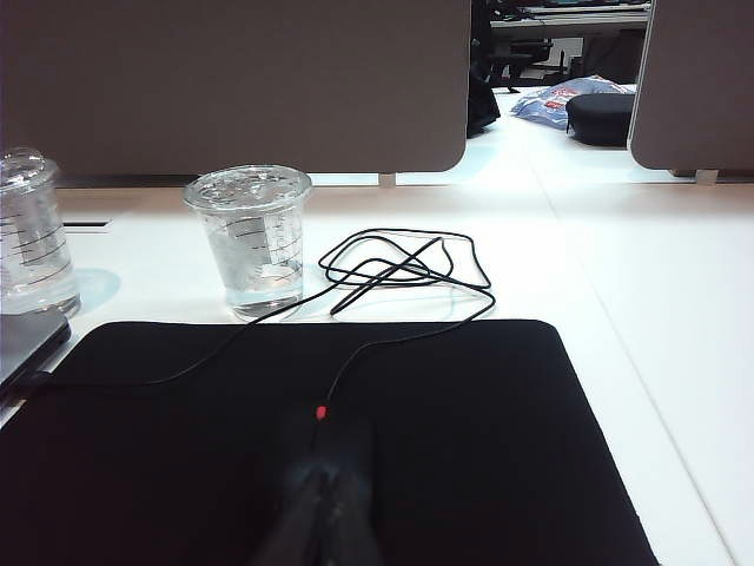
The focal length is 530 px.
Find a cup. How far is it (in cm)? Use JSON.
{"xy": [247, 205], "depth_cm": 37.1}
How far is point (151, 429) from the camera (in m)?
0.321
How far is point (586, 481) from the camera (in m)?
0.277
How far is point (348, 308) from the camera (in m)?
0.442
